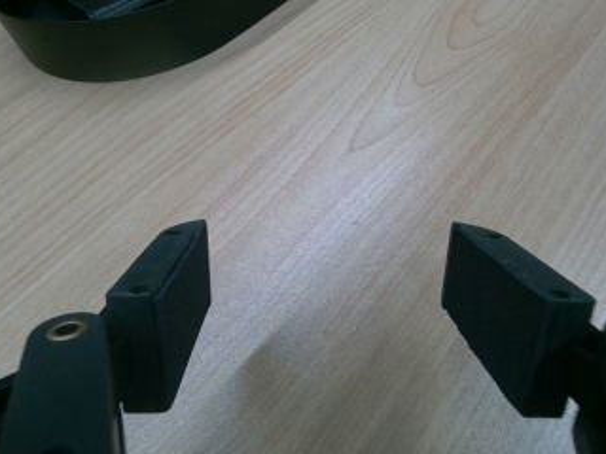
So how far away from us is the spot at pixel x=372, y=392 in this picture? Looks like 11 centimetres.
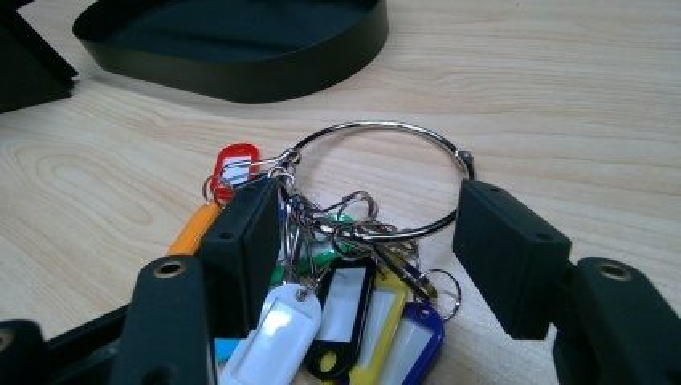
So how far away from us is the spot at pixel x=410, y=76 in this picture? Looks like 22 centimetres.
